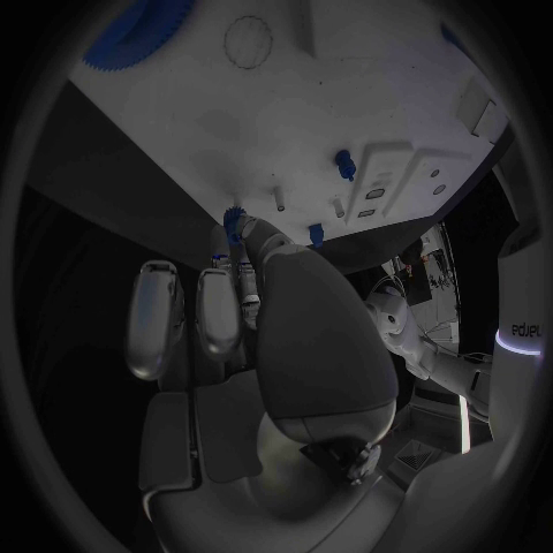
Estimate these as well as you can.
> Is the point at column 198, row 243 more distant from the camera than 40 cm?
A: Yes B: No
B: No
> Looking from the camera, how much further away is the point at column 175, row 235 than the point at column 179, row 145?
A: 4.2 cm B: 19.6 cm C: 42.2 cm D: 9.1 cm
D: 9.1 cm
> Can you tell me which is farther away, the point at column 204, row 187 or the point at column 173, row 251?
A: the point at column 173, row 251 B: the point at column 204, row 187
A: the point at column 173, row 251
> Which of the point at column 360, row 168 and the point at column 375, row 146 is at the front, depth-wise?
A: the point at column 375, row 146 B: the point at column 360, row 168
A: the point at column 375, row 146
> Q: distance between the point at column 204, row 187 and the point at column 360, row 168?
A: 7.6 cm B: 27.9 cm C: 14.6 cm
C: 14.6 cm
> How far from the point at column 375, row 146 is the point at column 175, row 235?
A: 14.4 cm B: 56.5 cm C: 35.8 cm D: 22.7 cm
D: 22.7 cm
